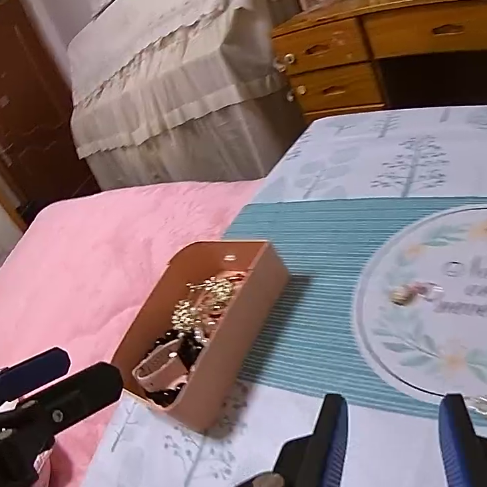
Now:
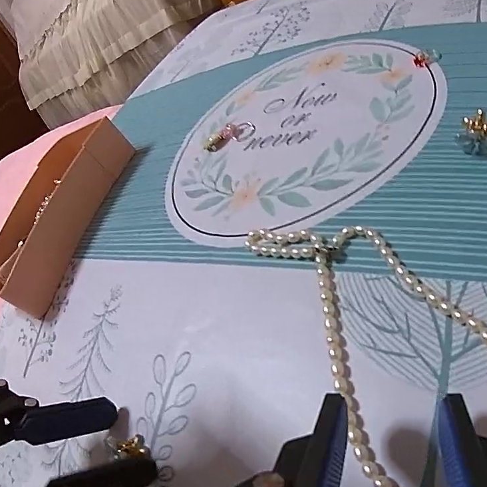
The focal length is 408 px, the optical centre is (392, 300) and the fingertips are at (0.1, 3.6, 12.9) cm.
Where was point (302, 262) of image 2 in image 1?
out of view
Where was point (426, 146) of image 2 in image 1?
out of view
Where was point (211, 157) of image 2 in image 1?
[401, 311]
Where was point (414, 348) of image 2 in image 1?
out of view
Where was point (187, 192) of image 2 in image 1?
[385, 344]
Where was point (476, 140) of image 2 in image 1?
out of view
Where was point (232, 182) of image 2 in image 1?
[435, 344]
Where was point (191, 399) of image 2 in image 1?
out of view
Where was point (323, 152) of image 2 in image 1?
out of view
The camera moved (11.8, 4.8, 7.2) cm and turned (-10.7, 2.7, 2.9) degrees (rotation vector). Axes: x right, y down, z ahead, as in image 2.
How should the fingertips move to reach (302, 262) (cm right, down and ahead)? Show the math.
In image 1: out of view, so can't triangulate
Estimated depth ≈ 18.8 cm
Right of the camera = (x - centre x) · depth / focal length = (302 - 392) · 18.8 / 408 = -4.1 cm
Down from the camera = (y - centre y) · depth / focal length = (262 - 300) · 18.8 / 408 = -1.8 cm
Offset = (right, down, depth) - fingertips = (-4.1, -1.8, 18.8) - (0.1, 3.6, 12.9) = (-4.2, -5.4, 5.9) cm
Would the fingertips close on that exact spot? no
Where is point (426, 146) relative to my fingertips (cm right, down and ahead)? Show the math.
In image 1: out of view, so can't triangulate
Estimated depth ≈ 20.3 cm
Right of the camera ≈ 1.8 cm
Down from the camera ≈ -8.1 cm
Offset = (right, down, depth) - fingertips = (1.8, -8.1, 20.3) - (0.1, 3.6, 12.9) = (1.7, -11.7, 7.4) cm
Would the fingertips close on that exact spot? no
